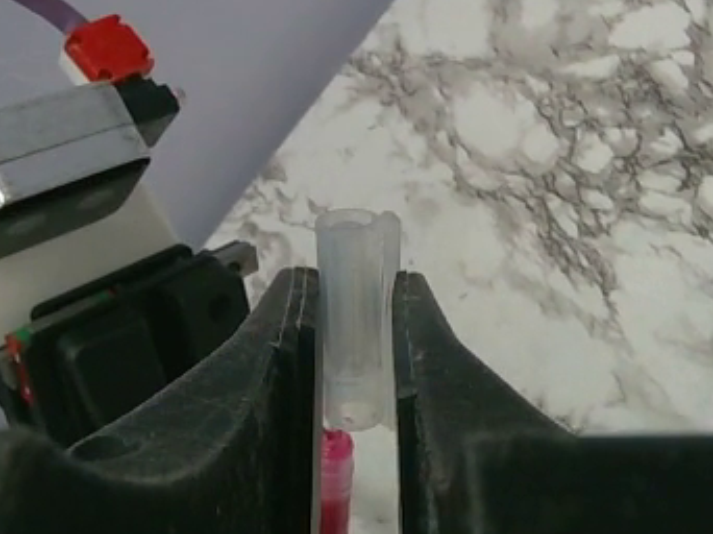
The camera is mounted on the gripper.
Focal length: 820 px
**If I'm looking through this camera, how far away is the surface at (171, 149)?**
Approximately 28.5 in.

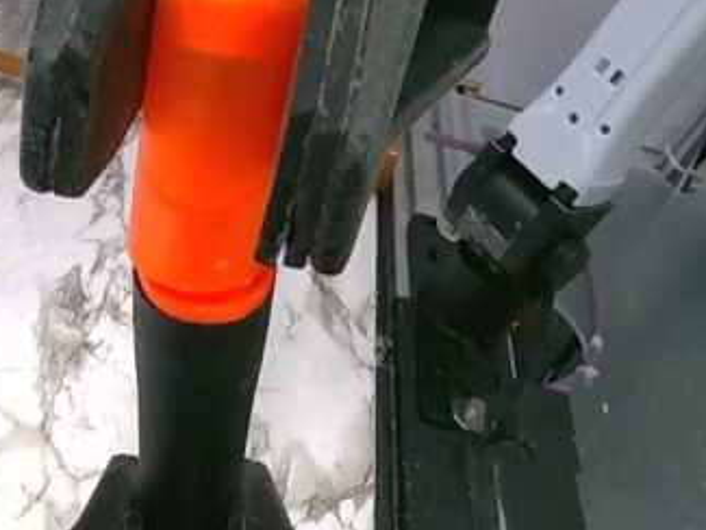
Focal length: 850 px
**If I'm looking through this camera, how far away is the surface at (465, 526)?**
Approximately 20.2 in.

